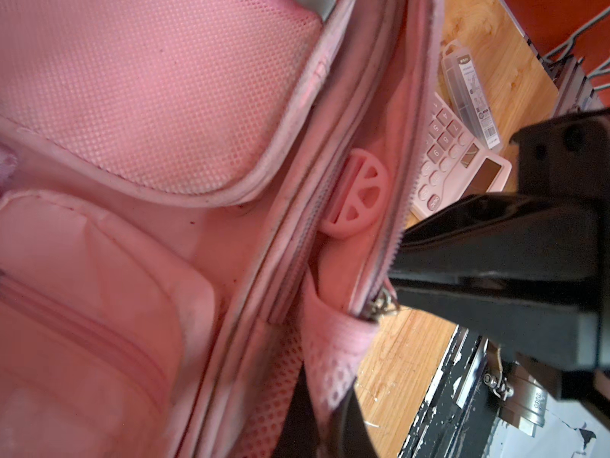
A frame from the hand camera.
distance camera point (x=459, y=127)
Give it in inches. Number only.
11.1
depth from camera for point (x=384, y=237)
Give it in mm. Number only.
74
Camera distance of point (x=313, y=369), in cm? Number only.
7.1
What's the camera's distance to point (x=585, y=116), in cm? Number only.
7.3
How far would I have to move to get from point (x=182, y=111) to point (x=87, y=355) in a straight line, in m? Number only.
0.103
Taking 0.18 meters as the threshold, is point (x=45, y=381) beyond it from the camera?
No
